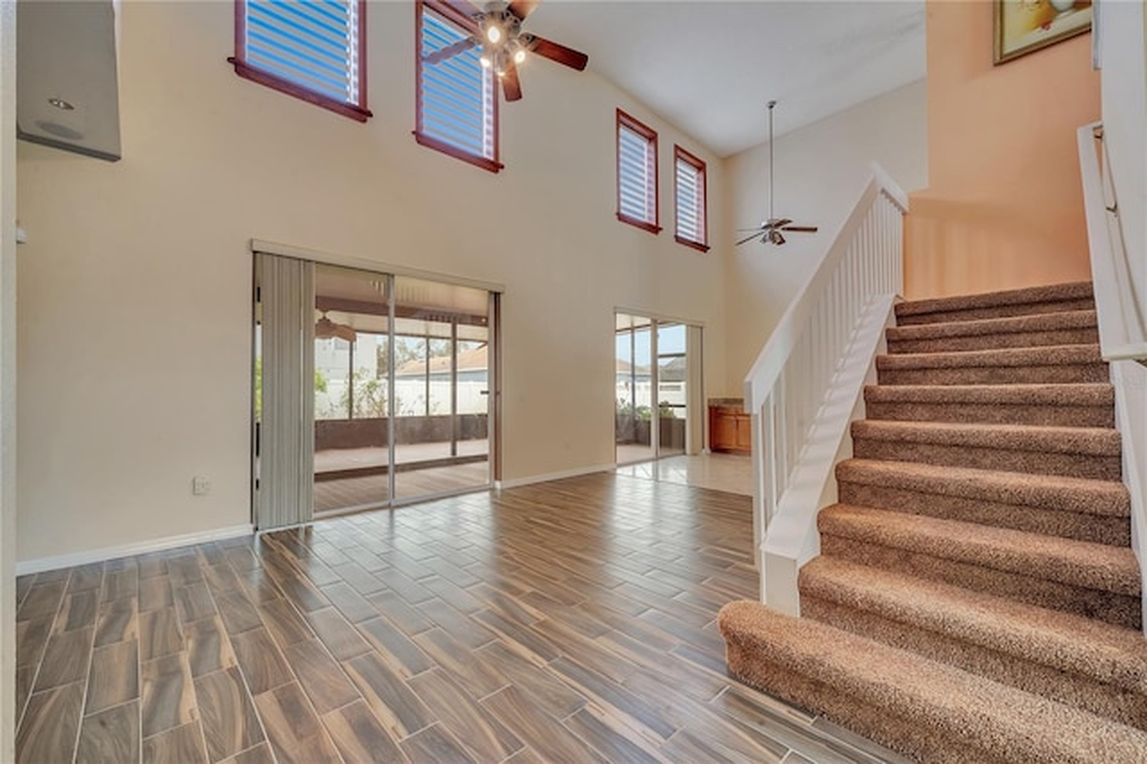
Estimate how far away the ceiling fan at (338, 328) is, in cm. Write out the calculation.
Edge pixels: (314, 326), (356, 332)
Real size ≈ 38.7 cm
Size in the image = √((356 - 314)² + (332 - 326)²) = 42 px
Focal length ≈ 470 px
Depth = focal length · real size / size in the image = 470 · 38.7 / 42 = 433.1 cm
